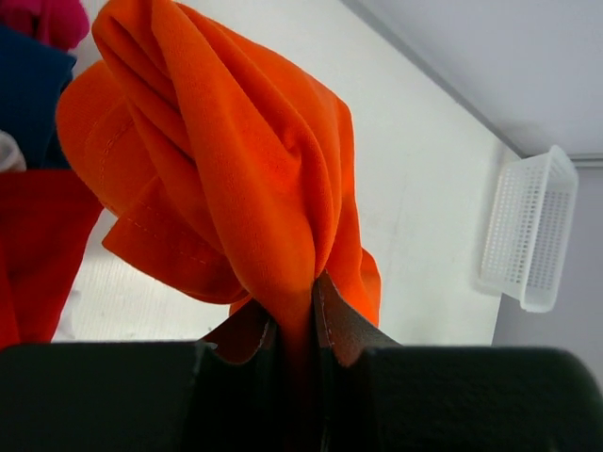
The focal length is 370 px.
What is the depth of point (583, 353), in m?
0.86
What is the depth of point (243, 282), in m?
0.10
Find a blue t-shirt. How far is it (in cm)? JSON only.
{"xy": [29, 85], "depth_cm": 23.0}
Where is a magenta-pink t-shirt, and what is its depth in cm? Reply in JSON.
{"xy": [53, 18], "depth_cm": 24.6}
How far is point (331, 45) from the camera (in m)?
0.47
